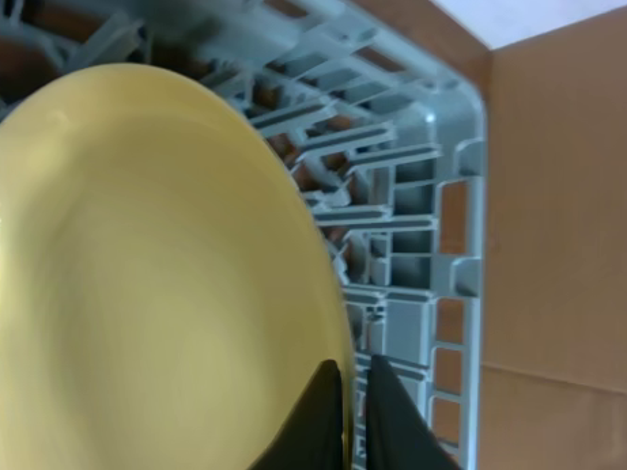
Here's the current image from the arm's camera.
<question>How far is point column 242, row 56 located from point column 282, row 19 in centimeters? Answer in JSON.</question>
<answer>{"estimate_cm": 4.1}</answer>
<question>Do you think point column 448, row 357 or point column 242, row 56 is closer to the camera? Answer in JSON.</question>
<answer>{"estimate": "point column 242, row 56"}</answer>
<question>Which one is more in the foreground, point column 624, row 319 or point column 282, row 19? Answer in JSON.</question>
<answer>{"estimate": "point column 282, row 19"}</answer>
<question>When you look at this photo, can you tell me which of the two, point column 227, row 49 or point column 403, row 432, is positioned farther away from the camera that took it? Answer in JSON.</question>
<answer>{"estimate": "point column 227, row 49"}</answer>
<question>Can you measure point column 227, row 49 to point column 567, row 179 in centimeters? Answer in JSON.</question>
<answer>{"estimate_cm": 39.7}</answer>
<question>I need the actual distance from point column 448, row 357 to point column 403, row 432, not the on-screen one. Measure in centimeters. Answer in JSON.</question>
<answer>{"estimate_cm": 30.7}</answer>
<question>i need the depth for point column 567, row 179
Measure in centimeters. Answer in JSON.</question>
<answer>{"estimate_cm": 47.6}</answer>
